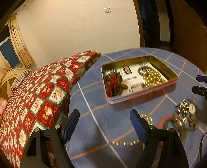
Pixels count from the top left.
**Question:** From this vantage point, how far off is the spot at 156,49?
(A) 0.35 meters
(B) 0.69 meters
(C) 0.18 meters
(D) 1.36 meters
**Answer:** A

**Question:** distance from the red tassel at 114,83 to the spot at 87,146?
(A) 0.11 meters
(B) 0.16 meters
(C) 0.08 meters
**Answer:** B

**Question:** how about the red tassel at 114,83, is it farther than 0.1 meters from the camera
(A) No
(B) Yes
**Answer:** B

**Question:** Depth to the spot at 68,129, please.
(A) 0.07 meters
(B) 0.05 meters
**Answer:** A

**Question:** Tell me how much more distant the spot at 96,26 is than the spot at 87,146.
(A) 0.92 meters
(B) 1.47 meters
(C) 2.34 meters
(D) 0.57 meters
**Answer:** A

**Question:** Is the spot at 142,39 in excess of 0.7 meters from the lens?
(A) Yes
(B) No
**Answer:** A

**Question:** What's the z-distance of the spot at 86,94 from the camera?
(A) 0.46 meters
(B) 0.94 meters
(C) 0.23 meters
**Answer:** C

